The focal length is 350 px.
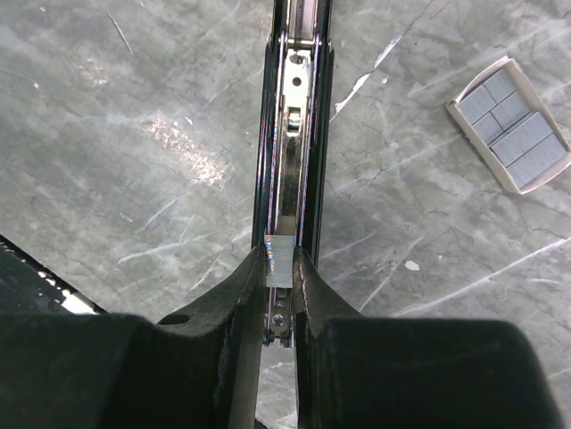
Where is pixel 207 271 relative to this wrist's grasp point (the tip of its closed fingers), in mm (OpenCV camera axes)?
(-41, 14, 45)

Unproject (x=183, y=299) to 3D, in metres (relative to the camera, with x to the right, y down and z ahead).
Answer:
(-0.061, 0.049, 0.198)

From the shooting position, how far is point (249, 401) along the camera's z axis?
0.297ft

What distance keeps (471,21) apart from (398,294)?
141 mm

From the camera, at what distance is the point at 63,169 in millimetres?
184

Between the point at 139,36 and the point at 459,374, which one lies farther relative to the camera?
the point at 139,36

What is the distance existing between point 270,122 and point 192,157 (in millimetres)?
51

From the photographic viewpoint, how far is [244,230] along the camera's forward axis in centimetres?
18.8

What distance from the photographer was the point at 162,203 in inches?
7.33

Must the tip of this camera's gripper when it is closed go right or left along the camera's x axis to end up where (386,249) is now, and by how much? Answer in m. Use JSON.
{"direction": "right", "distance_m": 0.056}

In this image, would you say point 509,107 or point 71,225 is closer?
point 509,107

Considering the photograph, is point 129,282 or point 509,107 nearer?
point 509,107

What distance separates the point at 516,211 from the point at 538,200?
0.48 inches

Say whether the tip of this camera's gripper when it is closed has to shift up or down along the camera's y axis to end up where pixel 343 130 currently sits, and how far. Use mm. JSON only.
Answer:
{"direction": "up", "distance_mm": 60}

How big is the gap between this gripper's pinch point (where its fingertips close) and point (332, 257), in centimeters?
4.9

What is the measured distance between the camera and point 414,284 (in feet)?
0.630

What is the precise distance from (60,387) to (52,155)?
19.1cm

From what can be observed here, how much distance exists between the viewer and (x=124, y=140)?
0.589 ft

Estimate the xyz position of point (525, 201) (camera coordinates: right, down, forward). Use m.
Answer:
(0.121, -0.006, 0.181)

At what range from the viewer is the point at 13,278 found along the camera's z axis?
19.7cm

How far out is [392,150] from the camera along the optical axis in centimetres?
17.7

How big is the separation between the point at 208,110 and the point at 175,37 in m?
0.037

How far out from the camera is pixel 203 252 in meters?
0.192

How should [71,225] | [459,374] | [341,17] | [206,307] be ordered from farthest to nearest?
[71,225] → [341,17] → [206,307] → [459,374]

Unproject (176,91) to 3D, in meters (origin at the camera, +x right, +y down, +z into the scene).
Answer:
(-0.057, -0.060, 0.173)

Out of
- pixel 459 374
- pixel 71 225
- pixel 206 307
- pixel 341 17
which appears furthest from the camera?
pixel 71 225

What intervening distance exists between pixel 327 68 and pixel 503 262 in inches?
5.44
